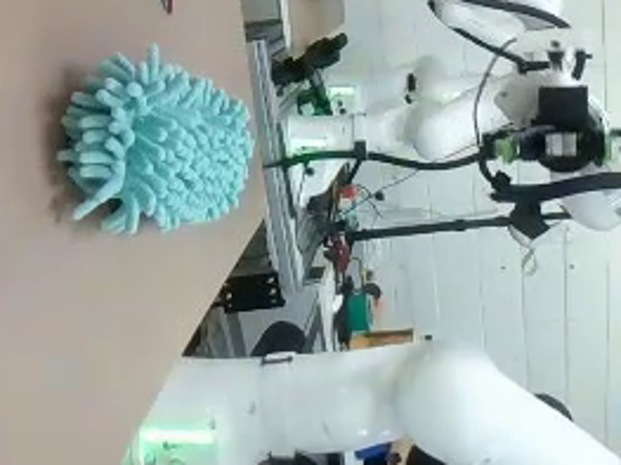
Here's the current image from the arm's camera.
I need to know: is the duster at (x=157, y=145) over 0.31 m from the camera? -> Yep
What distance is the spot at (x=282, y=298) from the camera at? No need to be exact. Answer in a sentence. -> The spot at (x=282, y=298) sits about 2.2 m away.
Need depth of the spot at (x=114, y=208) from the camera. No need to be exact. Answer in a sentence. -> Its depth is about 0.5 m.
